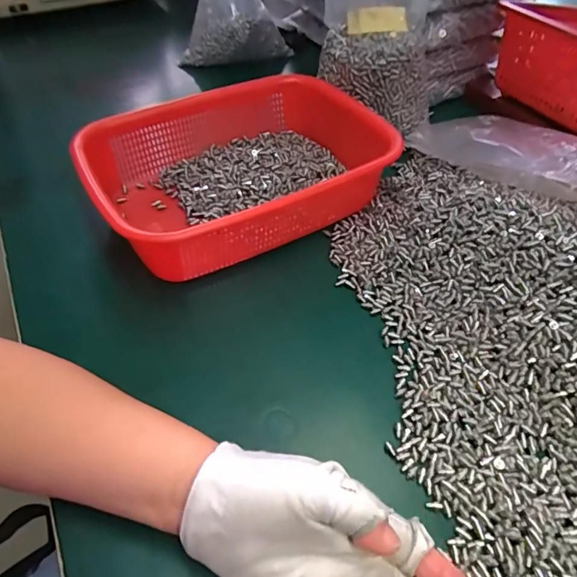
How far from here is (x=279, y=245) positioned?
0.433 metres

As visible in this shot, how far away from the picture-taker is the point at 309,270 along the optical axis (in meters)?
0.426

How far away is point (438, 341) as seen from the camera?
0.363m

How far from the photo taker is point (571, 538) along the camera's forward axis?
0.263 metres

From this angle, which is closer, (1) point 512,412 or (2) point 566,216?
(1) point 512,412

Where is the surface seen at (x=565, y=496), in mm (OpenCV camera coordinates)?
(170, 128, 281)

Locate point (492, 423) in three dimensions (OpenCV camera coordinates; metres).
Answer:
(0.140, 0.092, 0.313)

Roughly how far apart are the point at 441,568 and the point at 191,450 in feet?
0.472

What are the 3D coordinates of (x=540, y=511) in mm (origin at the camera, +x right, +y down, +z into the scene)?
(151, 134, 274)

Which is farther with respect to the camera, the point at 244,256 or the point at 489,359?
the point at 244,256

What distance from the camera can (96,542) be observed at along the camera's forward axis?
26.9 cm

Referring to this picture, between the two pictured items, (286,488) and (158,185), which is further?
(158,185)

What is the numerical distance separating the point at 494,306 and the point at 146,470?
28.1 cm

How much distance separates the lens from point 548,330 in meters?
0.336

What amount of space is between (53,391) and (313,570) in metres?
0.179

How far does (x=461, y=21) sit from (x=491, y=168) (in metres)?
0.231

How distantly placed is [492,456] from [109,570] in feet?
0.798

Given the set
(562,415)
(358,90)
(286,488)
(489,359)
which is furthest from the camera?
(358,90)

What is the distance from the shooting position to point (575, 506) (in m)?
0.277

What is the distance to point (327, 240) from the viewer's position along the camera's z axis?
44.6 cm

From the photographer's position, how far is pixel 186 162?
1.638 ft

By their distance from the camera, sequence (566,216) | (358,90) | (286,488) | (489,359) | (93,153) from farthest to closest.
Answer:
(358,90) > (93,153) > (566,216) > (489,359) > (286,488)

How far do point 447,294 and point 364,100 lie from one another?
0.847ft
